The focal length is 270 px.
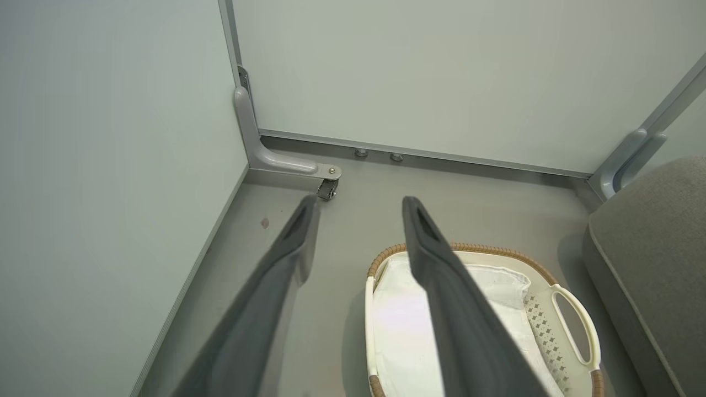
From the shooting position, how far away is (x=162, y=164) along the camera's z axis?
31.9 cm

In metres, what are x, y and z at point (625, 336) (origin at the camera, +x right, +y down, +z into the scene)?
(0.477, 0.258, 0.448)

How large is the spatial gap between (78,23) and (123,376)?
0.359 metres

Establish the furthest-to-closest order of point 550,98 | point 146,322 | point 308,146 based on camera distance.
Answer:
1. point 308,146
2. point 550,98
3. point 146,322

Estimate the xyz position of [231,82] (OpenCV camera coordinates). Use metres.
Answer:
(-0.215, -0.189, 0.468)

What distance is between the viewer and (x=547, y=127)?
0.642 metres

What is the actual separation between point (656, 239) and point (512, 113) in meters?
0.355

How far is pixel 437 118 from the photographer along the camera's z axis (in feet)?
2.102

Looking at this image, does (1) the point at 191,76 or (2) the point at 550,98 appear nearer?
(1) the point at 191,76

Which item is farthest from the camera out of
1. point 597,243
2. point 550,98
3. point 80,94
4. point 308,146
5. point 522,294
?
point 308,146

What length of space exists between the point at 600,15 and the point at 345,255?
0.662 meters

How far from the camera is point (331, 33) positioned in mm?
518

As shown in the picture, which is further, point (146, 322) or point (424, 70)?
point (424, 70)

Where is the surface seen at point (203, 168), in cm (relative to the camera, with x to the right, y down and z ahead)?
(-23.3, -3.4, 41.4)

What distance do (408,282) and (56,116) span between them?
0.453 meters

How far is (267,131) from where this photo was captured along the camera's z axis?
27.14 inches

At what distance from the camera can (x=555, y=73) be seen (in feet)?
1.802

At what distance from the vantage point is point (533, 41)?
508 mm

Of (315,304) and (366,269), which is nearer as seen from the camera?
(315,304)

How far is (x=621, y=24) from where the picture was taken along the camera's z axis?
474 millimetres

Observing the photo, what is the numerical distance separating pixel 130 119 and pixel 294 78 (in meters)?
0.379

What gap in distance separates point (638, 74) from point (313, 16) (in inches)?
26.90

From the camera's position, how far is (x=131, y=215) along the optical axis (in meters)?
0.281
